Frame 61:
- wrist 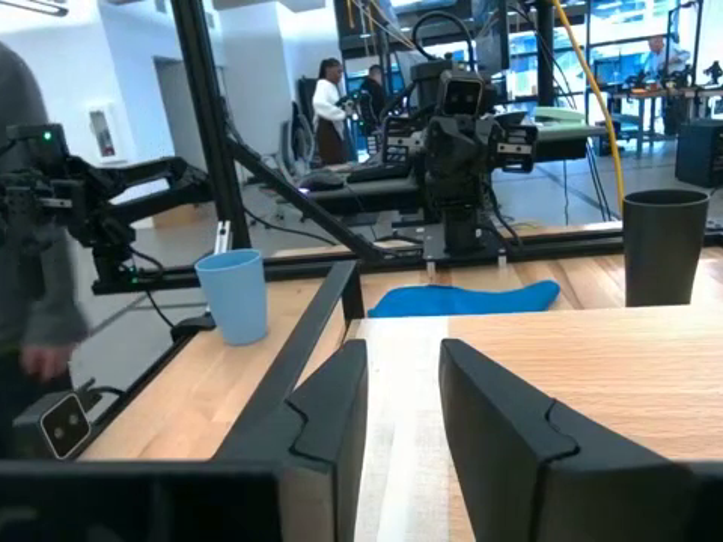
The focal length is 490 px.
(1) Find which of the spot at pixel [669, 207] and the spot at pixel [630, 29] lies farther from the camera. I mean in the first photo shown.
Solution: The spot at pixel [630, 29].
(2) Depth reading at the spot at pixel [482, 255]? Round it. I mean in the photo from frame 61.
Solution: About 75 centimeters.
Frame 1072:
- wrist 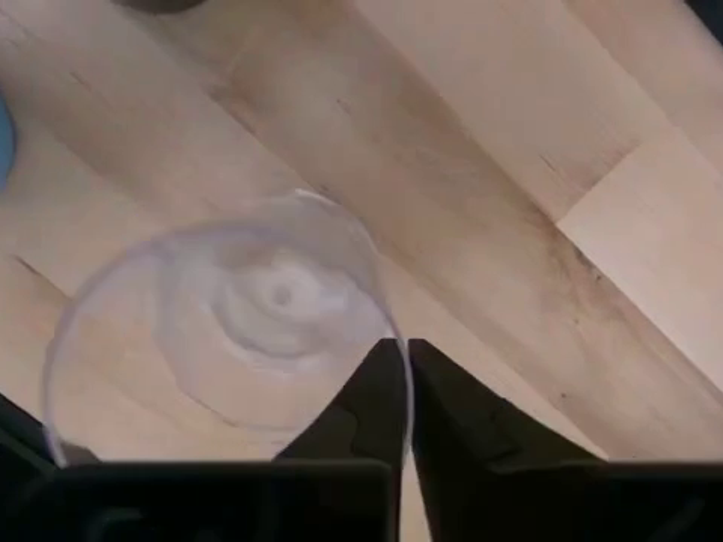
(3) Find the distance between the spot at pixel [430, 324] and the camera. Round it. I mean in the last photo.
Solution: About 17 centimeters.
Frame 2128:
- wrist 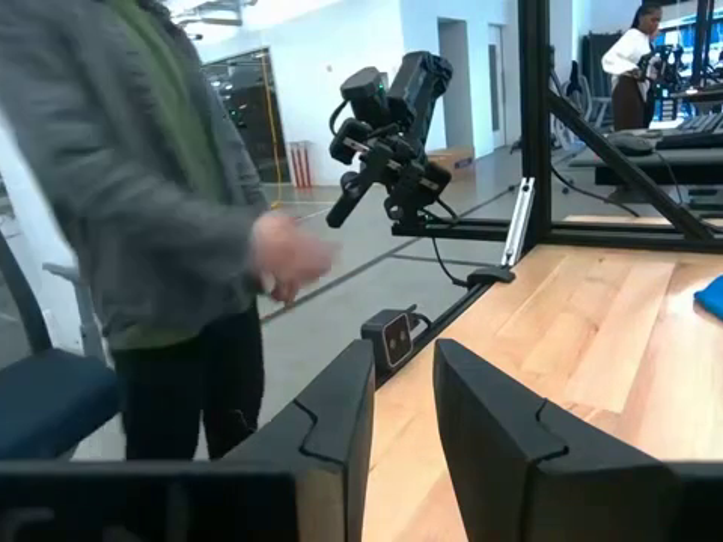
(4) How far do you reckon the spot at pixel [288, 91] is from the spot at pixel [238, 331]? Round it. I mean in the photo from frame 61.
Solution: About 547 centimeters.
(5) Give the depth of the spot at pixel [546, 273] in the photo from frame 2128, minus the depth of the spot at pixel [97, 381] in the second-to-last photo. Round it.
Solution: 48 centimeters.
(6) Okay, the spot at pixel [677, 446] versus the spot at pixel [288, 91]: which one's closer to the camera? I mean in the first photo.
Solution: The spot at pixel [677, 446].
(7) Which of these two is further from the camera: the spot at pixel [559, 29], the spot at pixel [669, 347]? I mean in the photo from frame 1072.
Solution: The spot at pixel [669, 347].
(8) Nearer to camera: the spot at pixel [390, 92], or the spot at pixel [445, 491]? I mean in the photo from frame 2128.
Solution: The spot at pixel [445, 491].
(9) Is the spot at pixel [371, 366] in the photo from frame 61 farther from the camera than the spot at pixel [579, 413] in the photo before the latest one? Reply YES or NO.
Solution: YES.
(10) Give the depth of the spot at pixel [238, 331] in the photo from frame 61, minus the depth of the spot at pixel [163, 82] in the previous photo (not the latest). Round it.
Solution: 43 centimeters.
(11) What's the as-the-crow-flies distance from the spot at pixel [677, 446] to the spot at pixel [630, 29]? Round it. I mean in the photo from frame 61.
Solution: About 551 centimeters.
